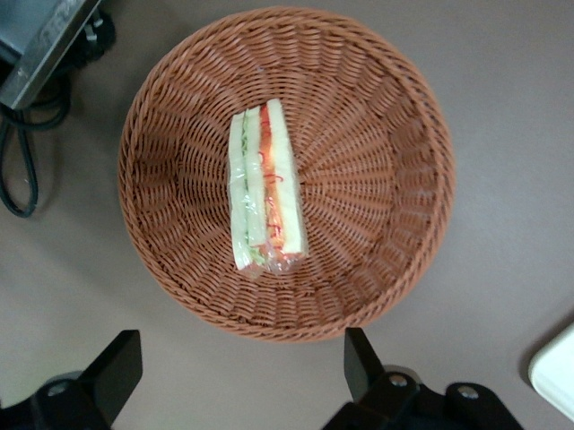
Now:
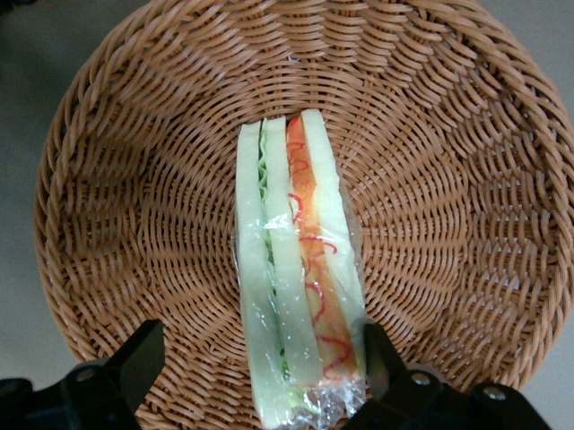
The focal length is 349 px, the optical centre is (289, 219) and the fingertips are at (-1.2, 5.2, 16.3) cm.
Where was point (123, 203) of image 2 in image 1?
[166, 176]
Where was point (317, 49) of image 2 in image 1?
[274, 60]
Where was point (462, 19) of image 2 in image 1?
[349, 33]
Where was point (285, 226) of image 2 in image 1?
[255, 170]
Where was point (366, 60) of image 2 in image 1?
[306, 62]
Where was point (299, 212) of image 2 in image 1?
[263, 161]
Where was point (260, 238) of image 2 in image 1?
[241, 178]
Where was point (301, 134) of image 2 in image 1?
[267, 116]
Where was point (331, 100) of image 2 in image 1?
[288, 91]
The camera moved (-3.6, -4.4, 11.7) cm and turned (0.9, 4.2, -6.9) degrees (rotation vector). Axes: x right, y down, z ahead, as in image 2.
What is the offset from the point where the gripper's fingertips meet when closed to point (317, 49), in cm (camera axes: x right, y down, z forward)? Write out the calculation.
Same point in image 1: (274, 60)
Lens distortion: small
With the camera's turn undone = (274, 60) rotated by (-0.9, -4.2, 6.9) degrees = (267, 64)
Disparity in x = 267 - 317 = -50 px
Pixels from centre = 267 - 289 = -22 px
Depth = (focal length × move right - pixels from centre × move ahead) / disparity = (349 × (-3.6) - (-22) × 11.7) / (-50) = (-1256.4 - (-257.4)) / (-50) = -999 / (-50) = 20.0 cm
Right of the camera = (x - centre x) × depth / focal length = (317 - 289) × 20.0 / 349 = 1.6 cm
Down from the camera = (y - centre y) × depth / focal length = (49 - 219) × 20.0 / 349 = -9.7 cm
From the fingertips = (right, down, depth) - fingertips = (1.6, -9.7, 20.0) - (-1.2, 5.2, 16.3) = (2.8, -14.9, 3.7) cm
Between the fingers? no
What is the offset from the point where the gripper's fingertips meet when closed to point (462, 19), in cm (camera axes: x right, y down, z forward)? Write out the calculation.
Same point in image 1: (349, 33)
Lens distortion: small
With the camera's turn undone = (349, 33) rotated by (-0.9, -4.2, 6.9) degrees = (344, 49)
Disparity in x = 344 - 462 = -118 px
Pixels from centre = 344 - 289 = 55 px
Depth = (focal length × move right - pixels from centre × move ahead) / disparity = (349 × (-3.6) - 55 × 11.7) / (-118) = (-1256.4 - 643.5) / (-118) = -1899.9 / (-118) = 16.1 cm
Right of the camera = (x - centre x) × depth / focal length = (462 - 289) × 16.1 / 349 = 8.0 cm
Down from the camera = (y - centre y) × depth / focal length = (19 - 219) × 16.1 / 349 = -9.2 cm
From the fingertips = (right, down, depth) - fingertips = (8.0, -9.2, 16.1) - (-1.2, 5.2, 16.3) = (9.2, -14.4, -0.2) cm
Between the fingers? no
